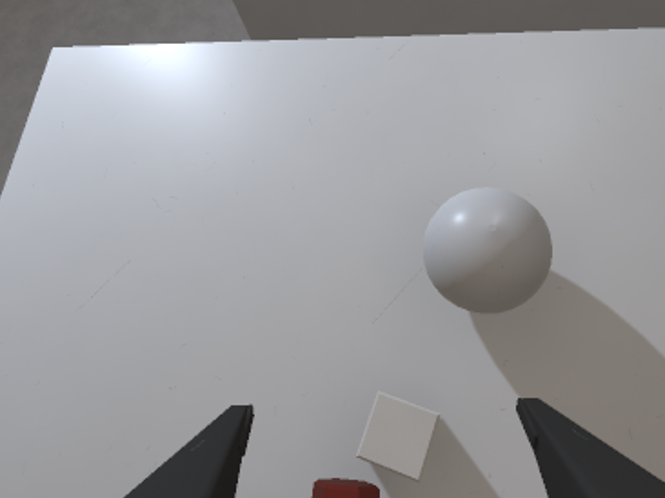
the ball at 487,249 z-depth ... 8 in
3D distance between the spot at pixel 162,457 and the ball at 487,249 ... 7 in
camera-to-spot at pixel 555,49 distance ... 11 in
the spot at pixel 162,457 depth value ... 10 in
